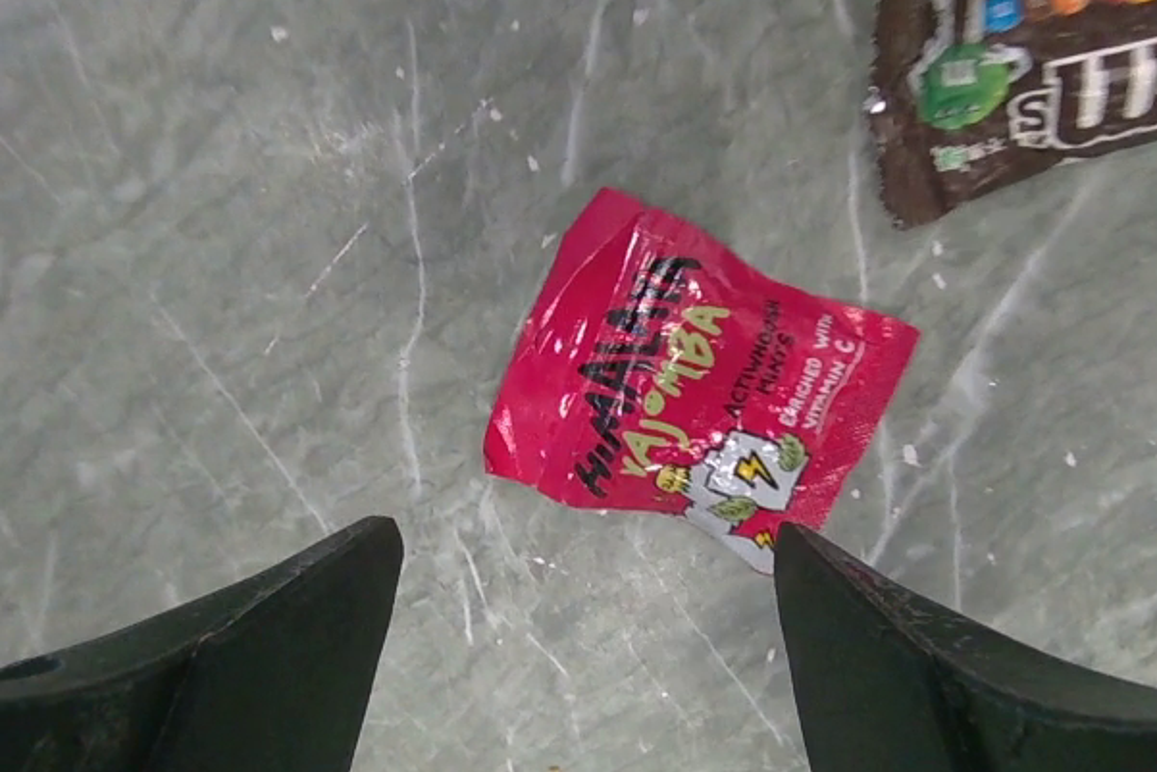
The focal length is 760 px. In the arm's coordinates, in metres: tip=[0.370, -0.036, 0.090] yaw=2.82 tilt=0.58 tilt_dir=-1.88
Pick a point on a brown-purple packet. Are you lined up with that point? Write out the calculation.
Brown-purple packet: pixel (1007, 79)
Spot straight below the gripper: (626, 441)
Gap right in the picture ~ 0.090 m
Gap up in the picture ~ 0.092 m
Picture right, in the arm's axes = (cos(yaw), sin(yaw)) = (cos(2.82), sin(2.82)) = (-0.949, 0.316)
Picture up, in the arm's axes = (-sin(yaw), cos(yaw)) = (-0.316, -0.949)
Move = gap right * picture right + gap up * picture up = 0.090 * (-0.949, 0.316) + 0.092 * (-0.316, -0.949) = (-0.114, -0.059) m
New position = tip + move = (0.370, -0.036) + (-0.114, -0.059) = (0.256, -0.095) m
Distance to move = sqrt((-0.114)**2 + (-0.059)**2) = 0.128 m
Lined up (within 0.02 m)? 0.128 >= 0.02, so no
